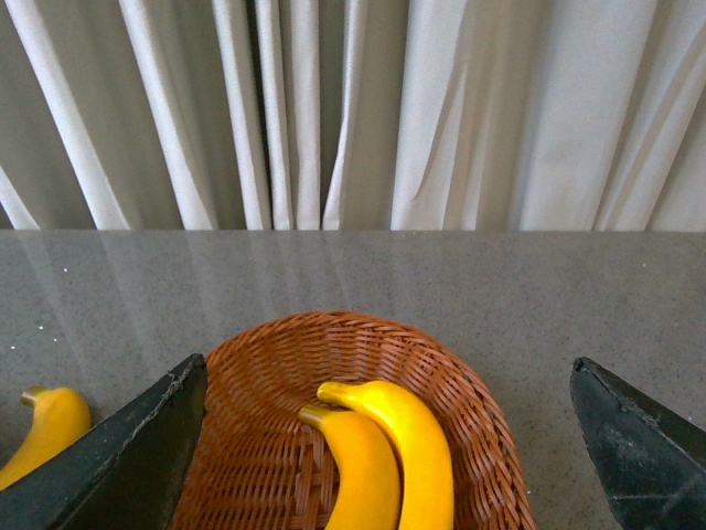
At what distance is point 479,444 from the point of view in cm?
29.0

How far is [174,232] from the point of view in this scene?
0.646m

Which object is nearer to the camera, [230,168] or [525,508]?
[525,508]

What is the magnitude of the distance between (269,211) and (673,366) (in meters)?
0.516

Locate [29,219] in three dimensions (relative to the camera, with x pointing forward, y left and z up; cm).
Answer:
(64.5, 48.1, 7.5)

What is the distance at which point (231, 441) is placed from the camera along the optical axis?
33.6cm

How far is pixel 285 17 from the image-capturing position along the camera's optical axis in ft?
1.607

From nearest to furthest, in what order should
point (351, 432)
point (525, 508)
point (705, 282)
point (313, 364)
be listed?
point (525, 508) < point (351, 432) < point (313, 364) < point (705, 282)

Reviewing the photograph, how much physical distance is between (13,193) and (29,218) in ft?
0.135

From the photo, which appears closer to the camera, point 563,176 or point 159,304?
point 159,304

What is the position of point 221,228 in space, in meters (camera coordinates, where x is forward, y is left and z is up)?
(0.678, 0.204, 0.065)

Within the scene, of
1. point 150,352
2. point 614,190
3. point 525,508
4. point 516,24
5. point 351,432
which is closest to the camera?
point 525,508

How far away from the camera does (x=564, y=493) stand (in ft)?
1.025

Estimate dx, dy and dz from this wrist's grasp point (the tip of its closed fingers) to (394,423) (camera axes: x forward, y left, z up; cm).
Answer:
(20.6, -2.1, -8.5)

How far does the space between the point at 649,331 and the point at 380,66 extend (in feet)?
1.376

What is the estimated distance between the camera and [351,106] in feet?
1.727

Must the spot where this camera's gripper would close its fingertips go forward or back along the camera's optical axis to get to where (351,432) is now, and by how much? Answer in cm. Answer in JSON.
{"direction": "forward", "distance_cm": 20.5}

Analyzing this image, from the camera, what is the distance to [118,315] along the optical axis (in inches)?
19.30

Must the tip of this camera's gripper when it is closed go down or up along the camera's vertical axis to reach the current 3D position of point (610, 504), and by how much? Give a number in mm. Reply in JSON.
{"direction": "down", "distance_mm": 25}

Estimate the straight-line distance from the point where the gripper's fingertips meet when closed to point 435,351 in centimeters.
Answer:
24.9

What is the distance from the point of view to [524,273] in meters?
0.546

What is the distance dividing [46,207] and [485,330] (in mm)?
650

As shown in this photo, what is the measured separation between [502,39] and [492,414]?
0.416 meters

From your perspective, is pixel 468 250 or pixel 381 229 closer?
pixel 468 250

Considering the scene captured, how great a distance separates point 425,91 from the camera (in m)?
0.506

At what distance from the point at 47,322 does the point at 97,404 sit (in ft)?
0.515

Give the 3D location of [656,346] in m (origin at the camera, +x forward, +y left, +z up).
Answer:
(0.435, -0.304, -0.076)
